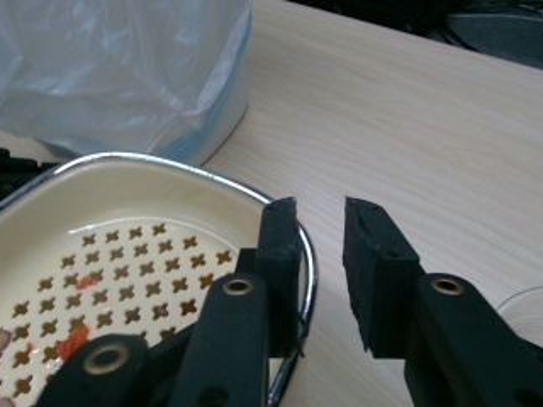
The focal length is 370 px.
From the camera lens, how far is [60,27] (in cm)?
21.1

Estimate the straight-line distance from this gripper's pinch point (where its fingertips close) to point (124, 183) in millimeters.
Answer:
106

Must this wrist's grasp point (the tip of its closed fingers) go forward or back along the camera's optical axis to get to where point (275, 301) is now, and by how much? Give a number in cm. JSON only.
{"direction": "back", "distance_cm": 3.3}

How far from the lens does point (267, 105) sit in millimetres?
400

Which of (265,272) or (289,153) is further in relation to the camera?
(289,153)

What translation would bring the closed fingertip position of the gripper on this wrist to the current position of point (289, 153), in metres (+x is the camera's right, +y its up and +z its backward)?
(0.003, 0.053, -0.234)

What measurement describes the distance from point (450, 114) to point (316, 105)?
0.439 feet

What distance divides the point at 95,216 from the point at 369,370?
0.569 ft

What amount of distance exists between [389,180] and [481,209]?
7.4 centimetres

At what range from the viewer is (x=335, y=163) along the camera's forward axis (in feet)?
1.082

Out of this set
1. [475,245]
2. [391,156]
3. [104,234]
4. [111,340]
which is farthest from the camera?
[391,156]

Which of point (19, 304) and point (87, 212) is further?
point (87, 212)

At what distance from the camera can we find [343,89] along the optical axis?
40.2 centimetres

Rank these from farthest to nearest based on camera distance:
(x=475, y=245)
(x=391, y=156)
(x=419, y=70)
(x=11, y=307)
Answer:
1. (x=419, y=70)
2. (x=391, y=156)
3. (x=475, y=245)
4. (x=11, y=307)

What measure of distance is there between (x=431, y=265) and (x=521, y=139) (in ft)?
0.540

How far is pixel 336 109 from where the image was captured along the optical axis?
38.0cm

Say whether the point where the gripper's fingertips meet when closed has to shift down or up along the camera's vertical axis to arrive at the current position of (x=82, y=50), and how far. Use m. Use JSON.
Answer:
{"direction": "up", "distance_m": 0.097}

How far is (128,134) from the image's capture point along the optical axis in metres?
0.270

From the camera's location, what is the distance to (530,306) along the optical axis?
0.737 ft

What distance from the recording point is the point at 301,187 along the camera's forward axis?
1.040 ft

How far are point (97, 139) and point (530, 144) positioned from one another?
0.356 meters

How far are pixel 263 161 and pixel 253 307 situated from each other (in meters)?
0.283

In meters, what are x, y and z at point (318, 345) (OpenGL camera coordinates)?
(0.029, -0.089, -0.229)

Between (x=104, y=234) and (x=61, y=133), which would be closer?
(x=104, y=234)

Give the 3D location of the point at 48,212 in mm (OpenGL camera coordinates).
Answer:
(-100, -4, -169)

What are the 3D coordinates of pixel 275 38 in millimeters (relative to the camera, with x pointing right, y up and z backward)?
(6, 224, -498)

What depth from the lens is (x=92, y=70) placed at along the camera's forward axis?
229mm
